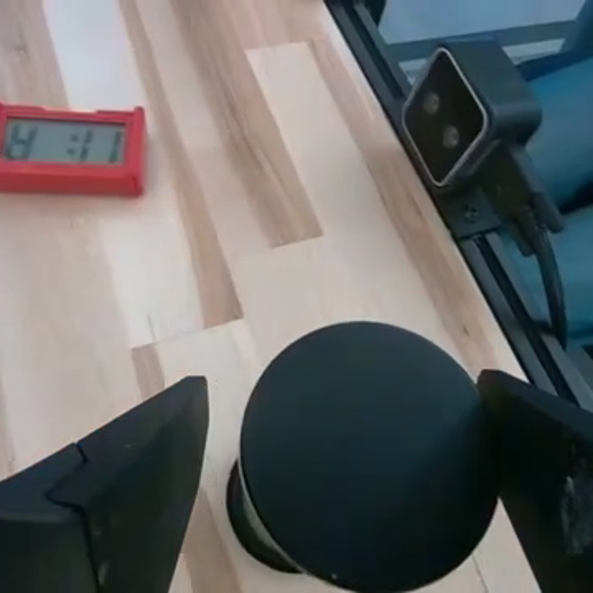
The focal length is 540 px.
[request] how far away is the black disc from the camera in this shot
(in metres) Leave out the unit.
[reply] 0.094
